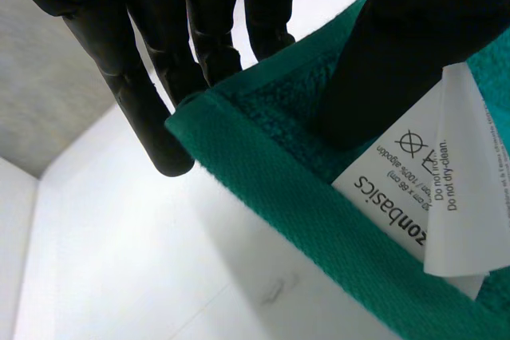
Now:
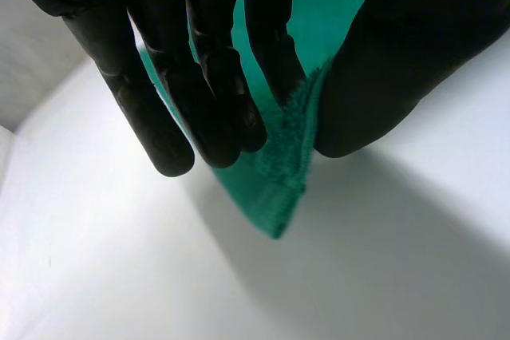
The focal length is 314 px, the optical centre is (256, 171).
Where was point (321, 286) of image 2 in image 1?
out of view
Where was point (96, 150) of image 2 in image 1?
[132, 210]
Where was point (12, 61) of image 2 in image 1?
[40, 111]
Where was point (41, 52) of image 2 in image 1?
[68, 101]
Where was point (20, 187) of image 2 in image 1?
[51, 241]
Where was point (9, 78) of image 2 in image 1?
[37, 127]
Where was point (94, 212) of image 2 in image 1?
[137, 282]
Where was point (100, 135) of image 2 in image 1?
[134, 193]
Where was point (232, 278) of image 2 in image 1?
out of view
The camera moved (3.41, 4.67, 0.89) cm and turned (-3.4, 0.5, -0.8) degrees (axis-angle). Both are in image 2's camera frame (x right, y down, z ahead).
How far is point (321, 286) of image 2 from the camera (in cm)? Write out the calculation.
Same point in image 1: out of view, so can't triangulate
Depth by eye ≈ 15.1 cm
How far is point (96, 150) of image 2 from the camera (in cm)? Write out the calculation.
Same point in image 1: (132, 210)
Lens distortion: small
Without the rotation = (132, 210) rotated by (3.4, -0.5, 0.8) degrees = (129, 190)
Disparity in y = 190 − 150 = 40 px
Pixels from centre = 190 − 171 = 19 px
Depth = (focal length × move down − pixels from centre × move ahead) ÷ disparity = (314 × 4.67 − 19 × 0.89) ÷ 40 = (1466.38 − 16.91) ÷ 40 = 1449.47 ÷ 40 = 36.2 cm
